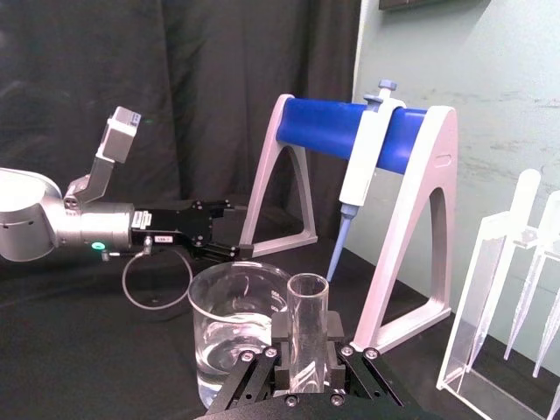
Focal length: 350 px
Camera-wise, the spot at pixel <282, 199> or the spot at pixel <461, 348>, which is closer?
The spot at pixel <461, 348>.
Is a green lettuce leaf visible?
Nope.
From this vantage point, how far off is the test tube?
13.4 centimeters.
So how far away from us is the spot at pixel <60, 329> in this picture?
41.8 centimeters.
